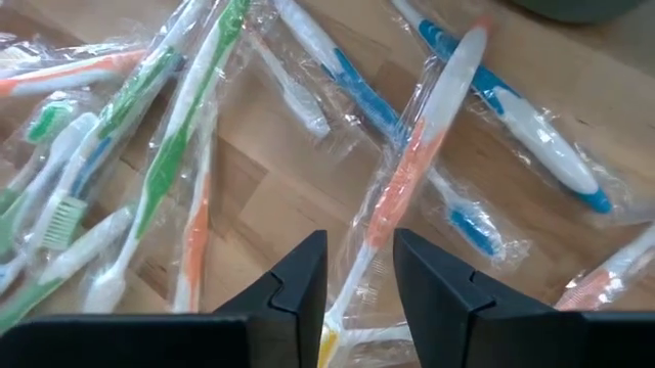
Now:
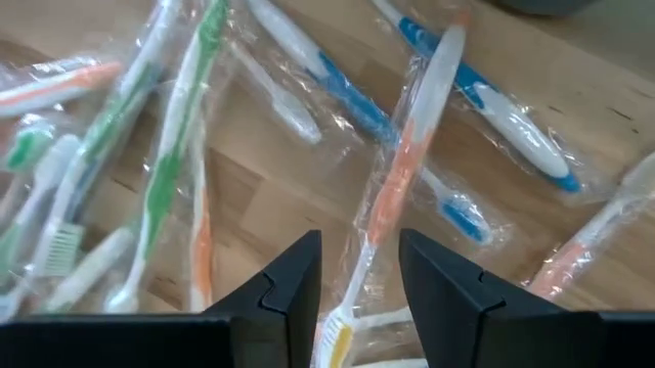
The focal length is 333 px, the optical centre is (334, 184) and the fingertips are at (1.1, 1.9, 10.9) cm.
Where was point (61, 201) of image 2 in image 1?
[69, 174]
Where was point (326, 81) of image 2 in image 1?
[340, 77]
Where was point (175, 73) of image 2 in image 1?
[193, 58]
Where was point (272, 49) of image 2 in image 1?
[290, 43]
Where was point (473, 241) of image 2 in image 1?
[483, 254]
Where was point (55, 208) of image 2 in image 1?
[63, 179]
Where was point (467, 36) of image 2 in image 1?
[488, 40]
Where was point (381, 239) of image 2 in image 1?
[380, 242]
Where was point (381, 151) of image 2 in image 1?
[388, 150]
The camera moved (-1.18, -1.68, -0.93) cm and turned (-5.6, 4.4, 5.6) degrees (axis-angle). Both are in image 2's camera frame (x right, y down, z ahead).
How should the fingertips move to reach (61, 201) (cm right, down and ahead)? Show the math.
In image 1: (69, 174)
Lens distortion: small
Corrected for the turn = (69, 174) rotated by (5.6, -4.4, -5.6) degrees = (22, 169)
Parallax in x = 22 - 61 = -39 px
Pixels from centre = 22 - 334 = -312 px
Depth = (focal length · move right - pixels from centre · move ahead) / parallax = (333 · (-1.18) - (-312) · (-0.93)) / (-39) = (-392.94 - 290.16) / (-39) = -683.1 / (-39) = 17.5 cm
Right of the camera ≈ -14.5 cm
Down from the camera ≈ 0.9 cm
Offset = (right, down, depth) - fingertips = (-14.5, 0.9, 17.5) - (1.1, 1.9, 10.9) = (-15.6, -1.0, 6.6) cm
Would the fingertips close on that exact spot? no
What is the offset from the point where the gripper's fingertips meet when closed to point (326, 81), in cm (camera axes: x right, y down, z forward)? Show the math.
In image 1: (340, 77)
Lens distortion: small
Corrected for the turn = (340, 77) rotated by (5.6, -4.4, -5.6) degrees = (302, 41)
Parallax in y = 41 - 81 = -40 px
Pixels from centre = 41 - 184 = -143 px
Depth = (focal length · move down - pixels from centre · move ahead) / parallax = (333 · (-1.68) - (-143) · (-0.93)) / (-40) = (-559.44 - 132.99) / (-40) = -692.43 / (-40) = 17.3 cm
Right of the camera = (x - centre x) · depth / focal length = (326 - 334) · 17.3 / 333 = -0.4 cm
Down from the camera = (y - centre y) · depth / focal length = (81 - 184) · 17.3 / 333 = -5.4 cm
Offset = (right, down, depth) - fingertips = (-0.4, -5.4, 17.3) - (1.1, 1.9, 10.9) = (-1.5, -7.3, 6.4) cm
Would the fingertips close on that exact spot? no
